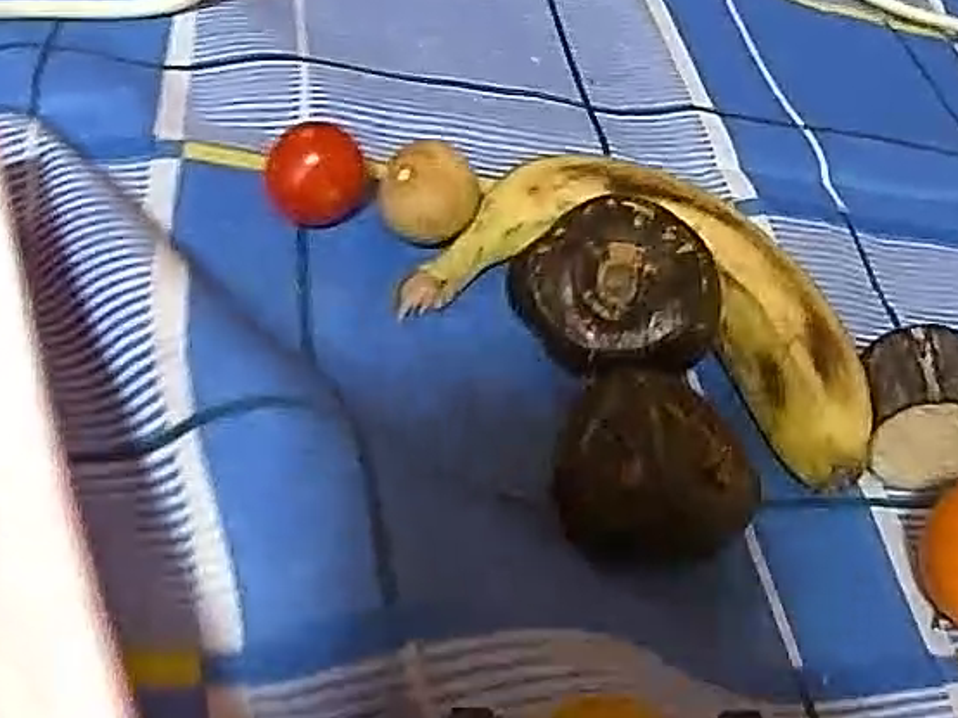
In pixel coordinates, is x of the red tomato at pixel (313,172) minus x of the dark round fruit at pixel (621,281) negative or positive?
negative
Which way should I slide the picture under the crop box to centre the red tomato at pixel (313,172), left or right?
right
